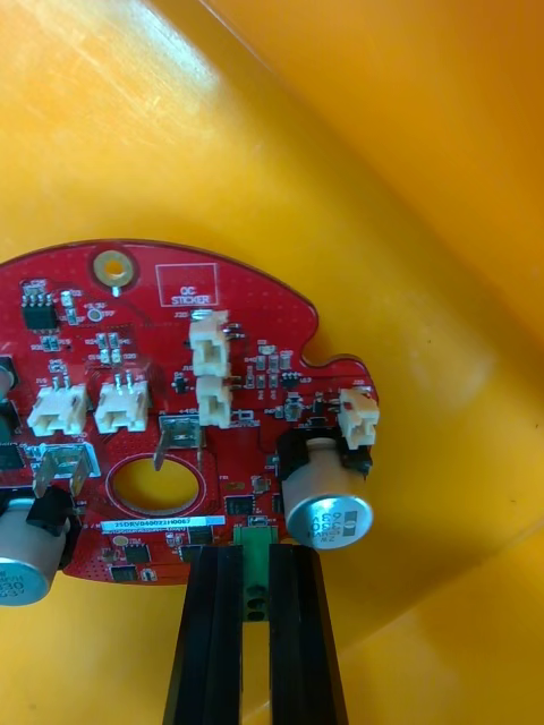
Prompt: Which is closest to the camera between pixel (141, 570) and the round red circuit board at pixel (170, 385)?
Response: The round red circuit board at pixel (170, 385) is closer to the camera.

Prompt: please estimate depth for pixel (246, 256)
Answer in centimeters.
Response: Estimated at 8.4cm.

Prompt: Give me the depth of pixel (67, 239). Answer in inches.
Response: Approximately 3.3in.

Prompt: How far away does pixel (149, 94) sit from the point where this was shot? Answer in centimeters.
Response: Its depth is about 7.3cm.

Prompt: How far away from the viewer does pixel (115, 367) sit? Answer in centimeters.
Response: The camera is 8.2cm from pixel (115, 367).

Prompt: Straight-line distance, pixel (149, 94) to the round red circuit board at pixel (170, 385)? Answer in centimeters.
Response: ~5.0cm

